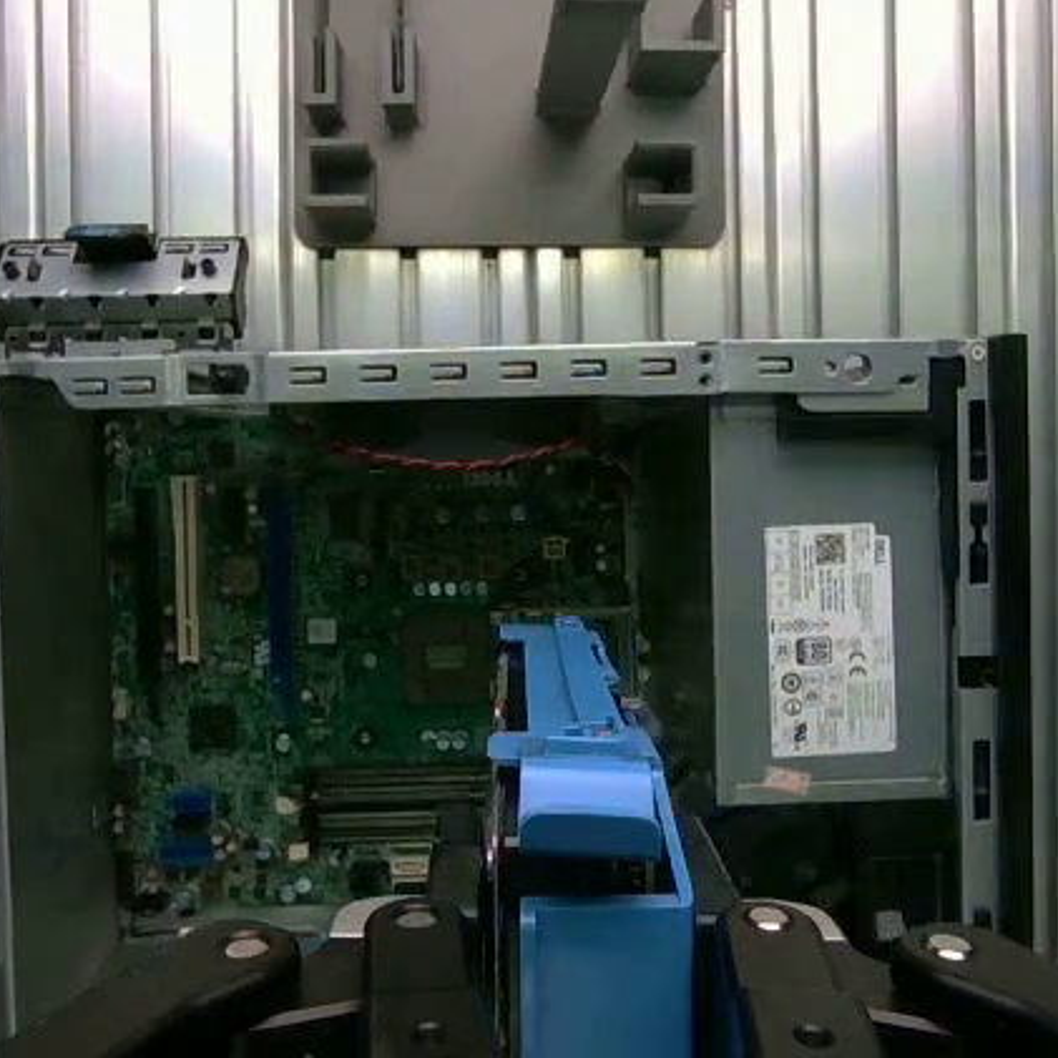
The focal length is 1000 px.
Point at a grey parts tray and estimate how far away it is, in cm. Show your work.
Pixel: (513, 64)
Edges: (295, 50), (722, 50)
Size in pixels = 722 - 295 = 427 px
Real size ≈ 19.7 cm
Distance = focal length · real size / size in pixels = 1000 · 19.7 / 427 = 46.1 cm
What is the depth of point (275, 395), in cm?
31.0
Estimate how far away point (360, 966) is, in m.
0.105
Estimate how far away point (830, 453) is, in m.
0.331
